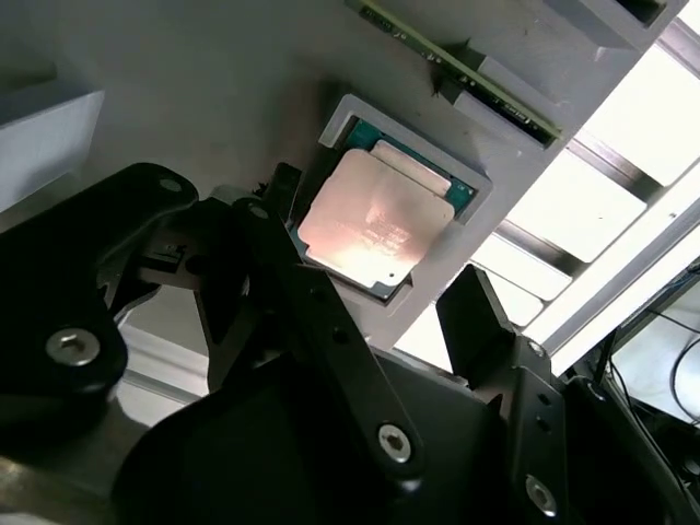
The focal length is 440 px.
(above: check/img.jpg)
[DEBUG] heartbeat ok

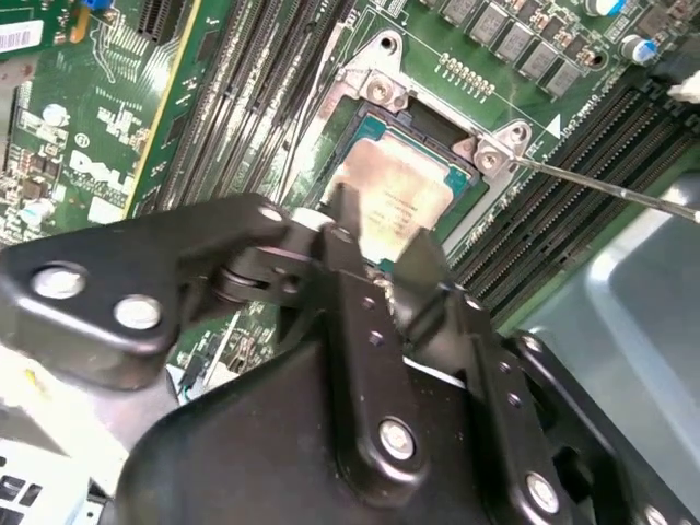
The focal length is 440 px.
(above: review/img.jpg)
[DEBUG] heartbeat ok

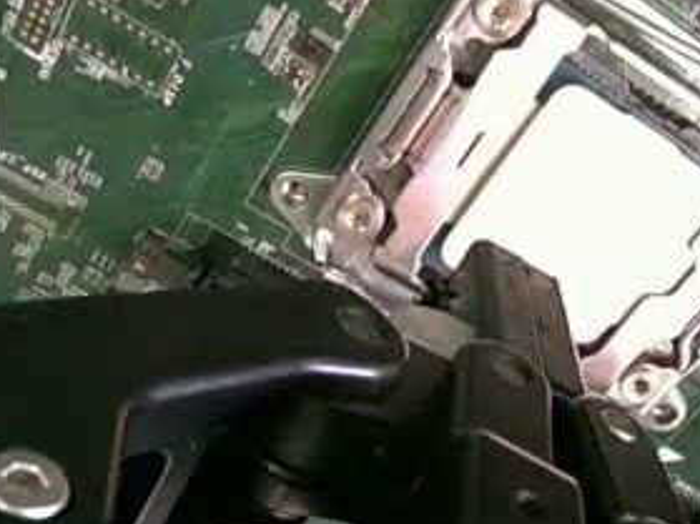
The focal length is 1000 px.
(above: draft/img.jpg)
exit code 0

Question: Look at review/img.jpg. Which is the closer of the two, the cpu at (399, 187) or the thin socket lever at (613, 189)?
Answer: The thin socket lever.

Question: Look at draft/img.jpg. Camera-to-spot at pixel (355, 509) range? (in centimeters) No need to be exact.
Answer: 11 cm.

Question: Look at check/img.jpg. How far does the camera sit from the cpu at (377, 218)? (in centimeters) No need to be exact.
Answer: 14 cm.

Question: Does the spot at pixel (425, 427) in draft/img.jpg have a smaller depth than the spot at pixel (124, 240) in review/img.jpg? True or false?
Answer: False.

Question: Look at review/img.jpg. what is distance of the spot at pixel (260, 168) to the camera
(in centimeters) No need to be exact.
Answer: 17 cm.

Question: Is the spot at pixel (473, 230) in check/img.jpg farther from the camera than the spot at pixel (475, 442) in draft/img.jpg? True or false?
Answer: True.

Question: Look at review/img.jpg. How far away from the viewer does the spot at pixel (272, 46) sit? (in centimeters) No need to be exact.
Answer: 14 cm.

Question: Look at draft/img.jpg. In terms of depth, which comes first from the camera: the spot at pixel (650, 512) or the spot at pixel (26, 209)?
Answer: The spot at pixel (650, 512).

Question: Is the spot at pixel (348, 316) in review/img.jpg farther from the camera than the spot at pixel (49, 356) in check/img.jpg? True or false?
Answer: True.

